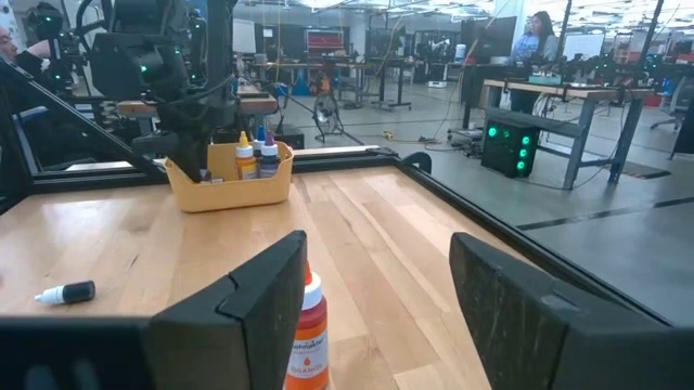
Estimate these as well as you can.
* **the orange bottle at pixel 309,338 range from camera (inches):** 9.5
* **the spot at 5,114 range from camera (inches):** 23.0
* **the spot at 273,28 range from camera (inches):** 162.9
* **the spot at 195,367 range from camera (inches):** 1.8
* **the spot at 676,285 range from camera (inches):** 72.3
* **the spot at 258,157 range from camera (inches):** 23.2
